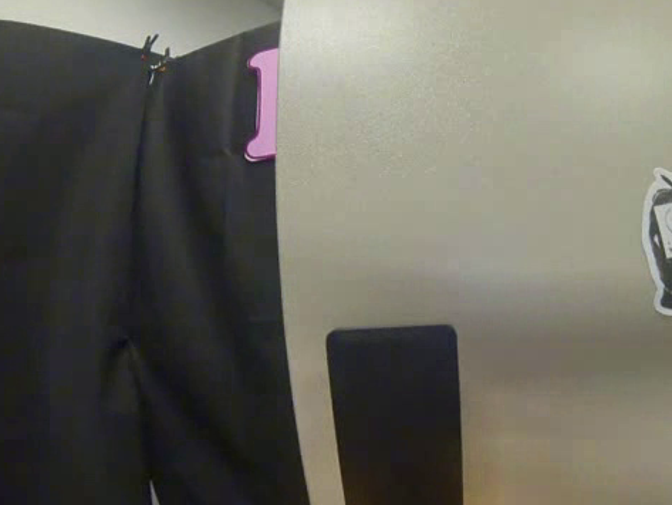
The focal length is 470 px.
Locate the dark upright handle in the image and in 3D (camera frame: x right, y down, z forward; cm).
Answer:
(397,444), at (1.4, 5.5, 10.5)

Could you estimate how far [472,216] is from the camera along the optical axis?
0.131 m

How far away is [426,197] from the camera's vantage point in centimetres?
13.6

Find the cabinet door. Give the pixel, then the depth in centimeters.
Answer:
[583,158], 12.0 centimeters

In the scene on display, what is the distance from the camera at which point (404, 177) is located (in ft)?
0.455

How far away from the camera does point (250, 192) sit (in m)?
0.852

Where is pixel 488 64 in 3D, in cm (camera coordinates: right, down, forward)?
(4.6, -7.3, 13.3)

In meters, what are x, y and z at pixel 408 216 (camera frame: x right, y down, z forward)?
(0.022, -0.013, 0.137)

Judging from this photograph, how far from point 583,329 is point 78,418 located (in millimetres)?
1125

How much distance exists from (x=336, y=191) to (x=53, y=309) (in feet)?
3.463

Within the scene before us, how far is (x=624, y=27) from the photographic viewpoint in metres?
0.115

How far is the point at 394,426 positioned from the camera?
4.17 inches

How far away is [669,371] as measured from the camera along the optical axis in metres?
0.107

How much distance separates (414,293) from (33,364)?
1.086m

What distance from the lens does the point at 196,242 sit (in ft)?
2.914

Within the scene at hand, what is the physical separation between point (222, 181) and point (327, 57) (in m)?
0.760

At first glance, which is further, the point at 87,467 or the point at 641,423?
the point at 87,467

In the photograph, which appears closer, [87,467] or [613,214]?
[613,214]
